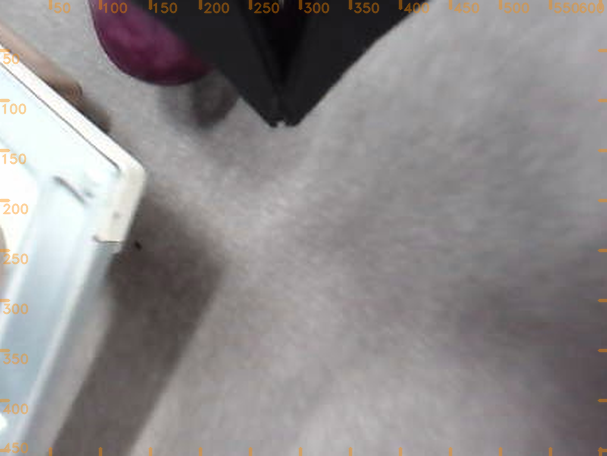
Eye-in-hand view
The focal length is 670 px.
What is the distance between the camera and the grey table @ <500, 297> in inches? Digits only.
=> 6.3
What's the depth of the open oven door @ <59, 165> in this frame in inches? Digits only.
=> 6.7
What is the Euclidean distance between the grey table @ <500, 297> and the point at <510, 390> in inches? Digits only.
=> 0.9
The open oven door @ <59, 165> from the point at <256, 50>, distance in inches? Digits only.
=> 3.7
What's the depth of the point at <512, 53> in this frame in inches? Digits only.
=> 6.4
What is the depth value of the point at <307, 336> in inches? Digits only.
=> 7.5
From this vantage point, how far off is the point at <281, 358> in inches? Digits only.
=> 7.7
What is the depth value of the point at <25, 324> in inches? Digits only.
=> 6.8
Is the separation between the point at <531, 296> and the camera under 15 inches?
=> yes
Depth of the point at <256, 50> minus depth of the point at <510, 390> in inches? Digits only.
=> -2.4
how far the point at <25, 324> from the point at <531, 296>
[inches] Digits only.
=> 5.0
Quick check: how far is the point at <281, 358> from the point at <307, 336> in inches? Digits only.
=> 0.5
